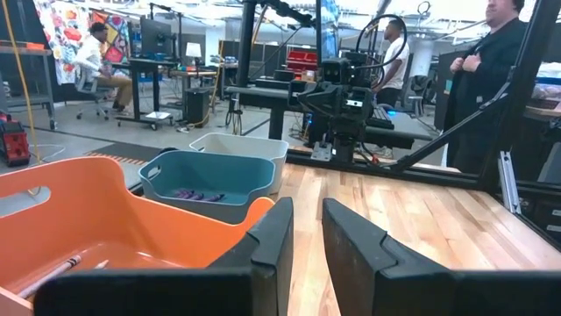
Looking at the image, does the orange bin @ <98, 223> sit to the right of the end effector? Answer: No.
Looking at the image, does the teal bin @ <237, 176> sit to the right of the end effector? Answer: No.
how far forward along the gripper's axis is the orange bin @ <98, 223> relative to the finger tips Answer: Around 0.212 m.
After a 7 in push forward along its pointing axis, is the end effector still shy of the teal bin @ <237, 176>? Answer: Yes.
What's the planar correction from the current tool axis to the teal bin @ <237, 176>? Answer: Left by 0.099 m, then down by 0.157 m.
